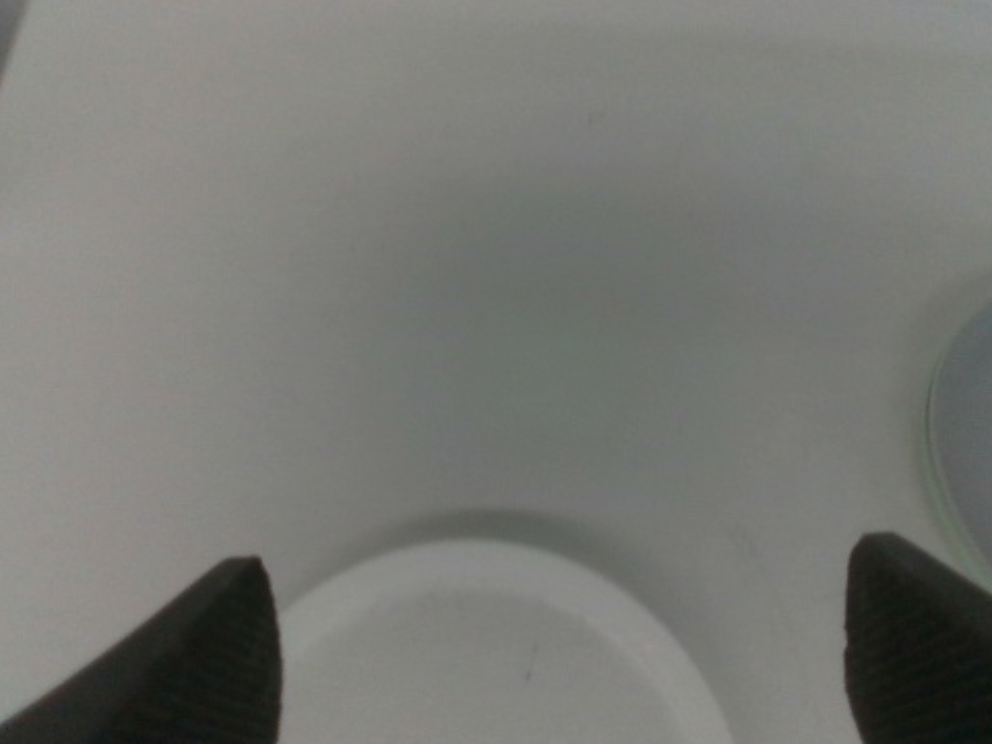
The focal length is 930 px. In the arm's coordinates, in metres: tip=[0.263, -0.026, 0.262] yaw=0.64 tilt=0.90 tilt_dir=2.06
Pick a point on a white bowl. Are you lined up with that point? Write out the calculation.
White bowl: at (497, 662)
Going straight down, the gripper lands: below the picture
Offset right in the picture ≈ 0.020 m
Offset up in the picture ≈ 0.049 m
Picture right, in the arm's axes = (cos(yaw), sin(yaw)) = (cos(0.64), sin(0.64)) = (0.802, 0.597)
Picture up, in the arm's axes = (-sin(yaw), cos(yaw)) = (-0.597, 0.802)
Move = offset right * picture right + offset up * picture up = 0.020 * (0.802, 0.597) + 0.049 * (-0.597, 0.802) = (-0.013, 0.051) m
New position = tip + move = (0.263, -0.026) + (-0.013, 0.051) = (0.250, 0.025) m
Length of the move = sqrt((-0.013)^2 + 0.051^2) = 0.053 m
Lined up (within 0.02 m)? 0.053 >= 0.02, so no
